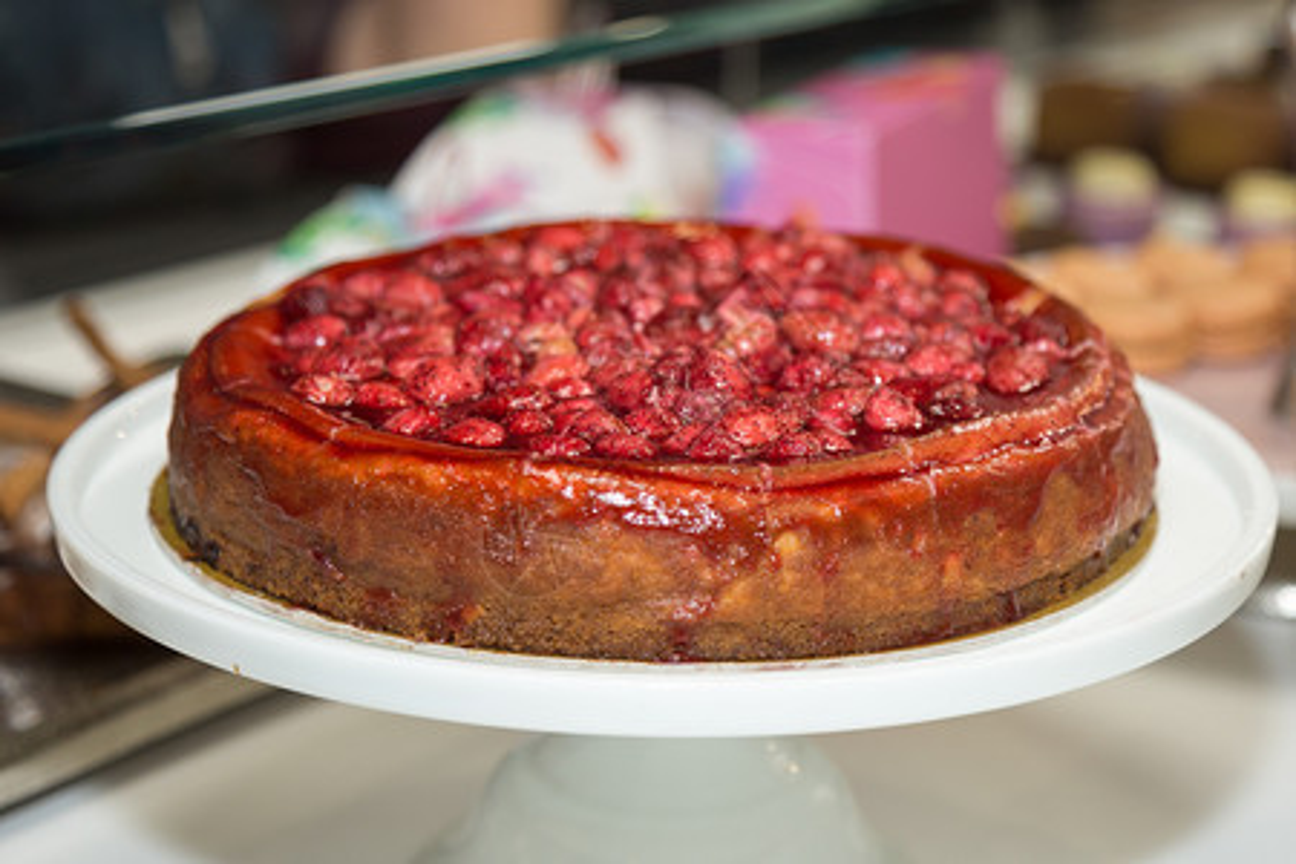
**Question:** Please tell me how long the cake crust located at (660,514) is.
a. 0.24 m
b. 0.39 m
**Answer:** a. 0.24 m

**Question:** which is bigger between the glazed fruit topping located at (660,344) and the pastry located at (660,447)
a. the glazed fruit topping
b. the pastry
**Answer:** b. the pastry

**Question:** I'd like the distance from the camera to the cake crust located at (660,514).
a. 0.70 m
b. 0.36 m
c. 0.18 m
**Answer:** a. 0.70 m

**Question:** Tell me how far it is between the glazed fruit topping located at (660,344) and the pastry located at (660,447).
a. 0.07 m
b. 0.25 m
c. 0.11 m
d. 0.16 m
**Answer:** a. 0.07 m

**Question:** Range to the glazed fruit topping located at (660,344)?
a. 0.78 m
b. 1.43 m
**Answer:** a. 0.78 m

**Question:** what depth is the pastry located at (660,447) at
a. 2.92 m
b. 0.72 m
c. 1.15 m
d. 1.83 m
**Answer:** b. 0.72 m

